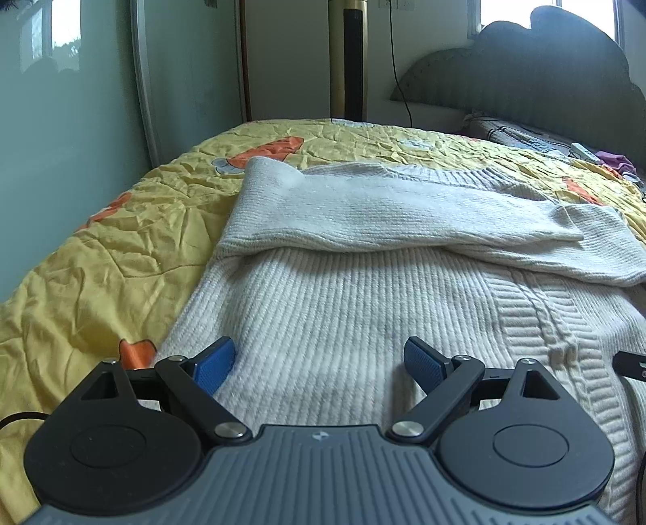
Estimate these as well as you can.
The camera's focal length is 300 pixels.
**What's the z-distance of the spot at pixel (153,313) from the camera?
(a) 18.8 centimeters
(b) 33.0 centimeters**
a

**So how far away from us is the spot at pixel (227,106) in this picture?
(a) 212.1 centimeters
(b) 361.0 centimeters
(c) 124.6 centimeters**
c

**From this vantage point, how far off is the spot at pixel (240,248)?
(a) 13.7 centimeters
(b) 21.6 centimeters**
b

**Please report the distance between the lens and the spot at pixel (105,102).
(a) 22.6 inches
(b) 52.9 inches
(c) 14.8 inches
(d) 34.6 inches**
a

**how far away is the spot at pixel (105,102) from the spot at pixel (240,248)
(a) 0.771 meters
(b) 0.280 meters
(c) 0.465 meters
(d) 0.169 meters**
a

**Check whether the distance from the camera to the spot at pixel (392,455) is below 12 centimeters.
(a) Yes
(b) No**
a

